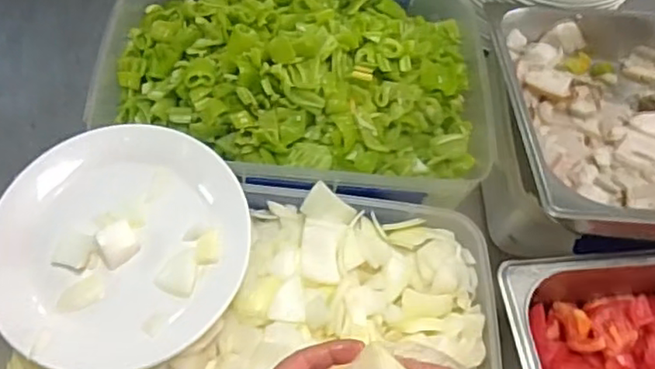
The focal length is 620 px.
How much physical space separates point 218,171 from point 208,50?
178 millimetres

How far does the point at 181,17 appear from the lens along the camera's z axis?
0.747m

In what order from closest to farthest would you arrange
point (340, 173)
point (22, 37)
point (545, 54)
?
point (340, 173) < point (545, 54) < point (22, 37)

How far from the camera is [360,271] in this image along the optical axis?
611mm

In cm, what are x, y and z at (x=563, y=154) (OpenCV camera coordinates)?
(24.1, -3.2, 65.2)

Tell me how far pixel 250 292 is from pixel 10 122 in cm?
183.5

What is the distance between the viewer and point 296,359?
0.438 m

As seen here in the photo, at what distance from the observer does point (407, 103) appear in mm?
694

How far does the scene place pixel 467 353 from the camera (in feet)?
1.866

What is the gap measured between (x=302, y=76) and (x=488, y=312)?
30.1 cm

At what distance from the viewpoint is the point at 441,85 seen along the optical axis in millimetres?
715

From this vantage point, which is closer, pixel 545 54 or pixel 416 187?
pixel 416 187

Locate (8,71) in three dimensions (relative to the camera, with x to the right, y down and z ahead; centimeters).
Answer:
(-115.2, -40.8, 214.1)

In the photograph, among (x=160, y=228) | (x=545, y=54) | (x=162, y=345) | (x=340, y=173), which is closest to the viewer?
(x=162, y=345)

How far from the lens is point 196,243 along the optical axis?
56.3 centimetres

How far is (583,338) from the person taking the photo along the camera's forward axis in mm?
638

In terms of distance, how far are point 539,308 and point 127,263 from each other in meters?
0.414

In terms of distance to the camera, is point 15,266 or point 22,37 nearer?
point 15,266

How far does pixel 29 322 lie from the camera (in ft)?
1.727

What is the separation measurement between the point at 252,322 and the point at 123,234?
13.9 centimetres

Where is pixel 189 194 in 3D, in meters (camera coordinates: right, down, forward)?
(-0.133, 0.009, 0.591)

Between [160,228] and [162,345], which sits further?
[160,228]

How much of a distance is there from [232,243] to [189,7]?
0.327 m
